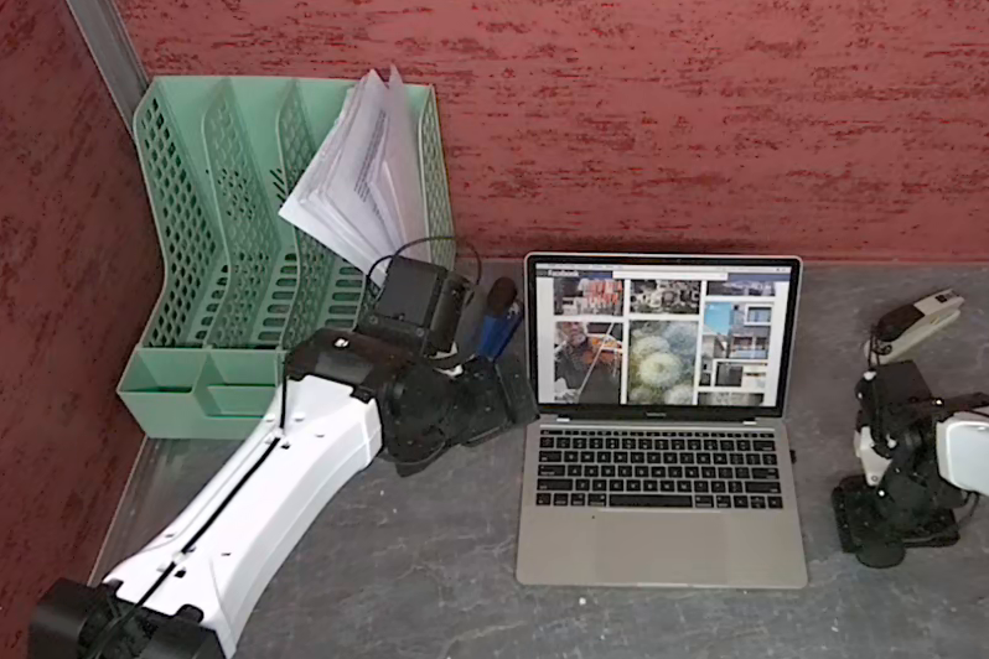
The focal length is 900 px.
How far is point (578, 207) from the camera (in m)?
1.195
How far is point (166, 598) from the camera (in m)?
0.449
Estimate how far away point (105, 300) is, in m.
1.014
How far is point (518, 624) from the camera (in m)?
0.911
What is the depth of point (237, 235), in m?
1.103
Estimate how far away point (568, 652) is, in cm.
89.3
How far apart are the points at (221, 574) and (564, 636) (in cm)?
50.0
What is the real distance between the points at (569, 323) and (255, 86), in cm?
46.4
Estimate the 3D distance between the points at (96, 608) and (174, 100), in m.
0.782
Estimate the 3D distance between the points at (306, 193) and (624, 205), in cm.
43.3
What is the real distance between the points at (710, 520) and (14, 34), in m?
0.845
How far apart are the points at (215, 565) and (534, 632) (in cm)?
49.3
